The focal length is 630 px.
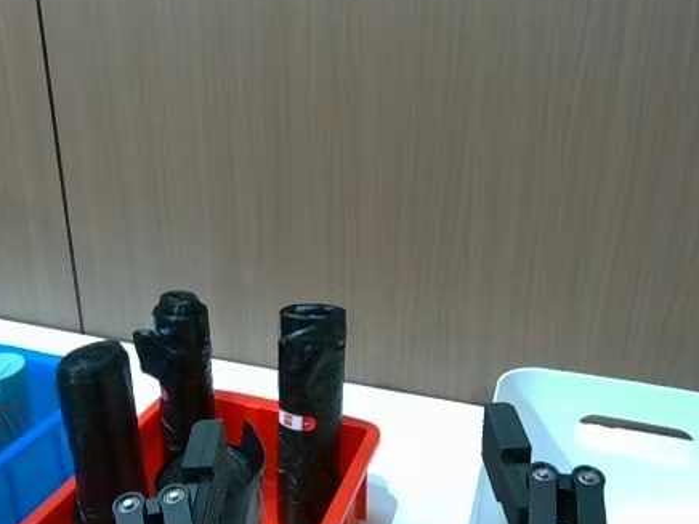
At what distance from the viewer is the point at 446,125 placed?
0.539m

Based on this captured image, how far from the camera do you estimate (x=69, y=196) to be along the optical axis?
683mm

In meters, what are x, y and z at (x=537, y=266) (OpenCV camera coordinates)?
(0.165, 0.004, 0.558)

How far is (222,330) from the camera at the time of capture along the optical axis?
0.684 metres

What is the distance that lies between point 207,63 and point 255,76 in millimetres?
51

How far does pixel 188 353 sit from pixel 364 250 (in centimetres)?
21.6

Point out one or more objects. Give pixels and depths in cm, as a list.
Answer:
- brown wood-panelled wall [472, 88]: 52.2 cm

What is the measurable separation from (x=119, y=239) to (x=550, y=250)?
44.5 centimetres

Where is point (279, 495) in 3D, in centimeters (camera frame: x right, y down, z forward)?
(-5.0, 16.6, 45.3)

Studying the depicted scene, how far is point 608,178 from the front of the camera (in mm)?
515

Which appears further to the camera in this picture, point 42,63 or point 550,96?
point 42,63

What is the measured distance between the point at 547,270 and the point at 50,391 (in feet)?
1.447

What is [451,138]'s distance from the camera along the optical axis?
542 mm

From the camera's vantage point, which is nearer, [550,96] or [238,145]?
[550,96]

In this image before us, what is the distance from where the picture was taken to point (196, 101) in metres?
0.602

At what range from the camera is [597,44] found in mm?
483

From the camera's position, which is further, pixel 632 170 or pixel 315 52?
pixel 315 52

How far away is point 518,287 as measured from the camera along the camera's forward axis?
56.9 centimetres
